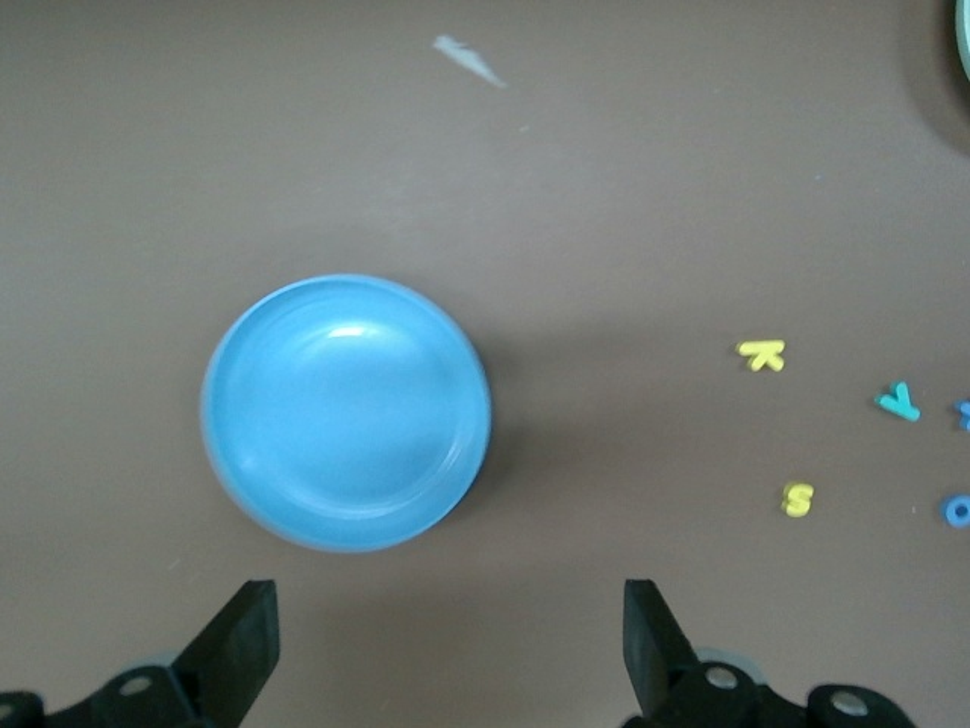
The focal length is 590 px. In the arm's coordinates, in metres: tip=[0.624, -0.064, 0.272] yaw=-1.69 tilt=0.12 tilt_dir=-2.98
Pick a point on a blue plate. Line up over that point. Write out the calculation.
Blue plate: pixel (349, 410)
Going straight down, the gripper lands at: (463, 385)
Error right in the picture: about -0.084 m
Error up in the picture: about -0.017 m
Picture right, in the arm's axes = (cos(yaw), sin(yaw)) = (cos(-1.69), sin(-1.69)) = (-0.119, -0.993)
Picture up, in the arm's axes = (-sin(yaw), cos(yaw)) = (0.993, -0.119)
Move = error right * picture right + error up * picture up = -0.084 * (-0.119, -0.993) + (-0.017) * (0.993, -0.119) = (-0.007, 0.085) m
Target = tip + move = (0.624, -0.064) + (-0.007, 0.085) = (0.617, 0.021) m
Length of the move = sqrt((-0.007)^2 + 0.085^2) = 0.085 m
Lined up already (within 0.02 m)? 0.085 >= 0.02, so no
